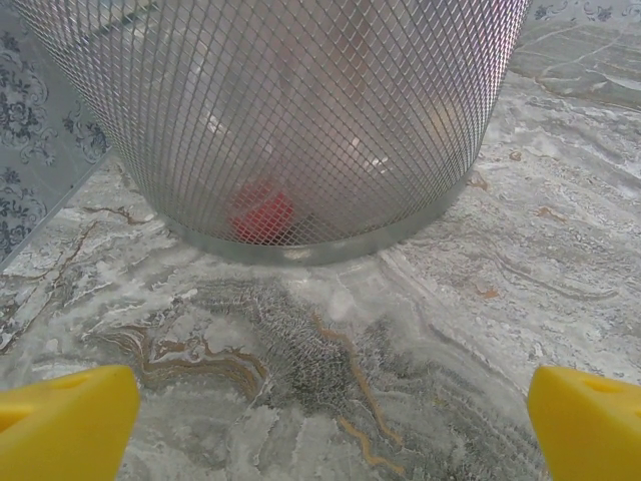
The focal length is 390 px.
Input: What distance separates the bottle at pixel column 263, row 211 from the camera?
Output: 6.6 inches
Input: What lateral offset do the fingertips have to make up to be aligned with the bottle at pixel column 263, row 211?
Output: 1.1 inches to the left
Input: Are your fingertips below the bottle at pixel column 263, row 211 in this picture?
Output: yes
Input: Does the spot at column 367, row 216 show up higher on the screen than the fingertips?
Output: yes
